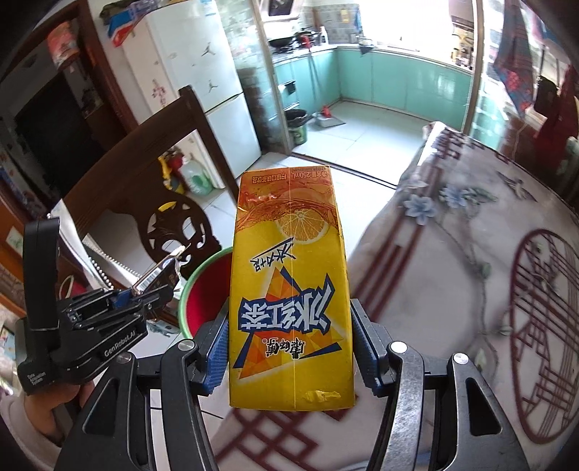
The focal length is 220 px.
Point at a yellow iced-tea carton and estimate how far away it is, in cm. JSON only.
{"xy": [290, 290], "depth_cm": 9.8}
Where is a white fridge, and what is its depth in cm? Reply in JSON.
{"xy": [203, 80], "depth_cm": 103.5}
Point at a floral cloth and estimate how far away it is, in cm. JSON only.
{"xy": [452, 254], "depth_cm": 26.2}
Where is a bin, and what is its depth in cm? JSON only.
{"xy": [203, 286], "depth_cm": 43.6}
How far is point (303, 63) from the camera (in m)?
1.55
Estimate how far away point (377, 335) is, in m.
0.08
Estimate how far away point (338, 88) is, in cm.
219.1
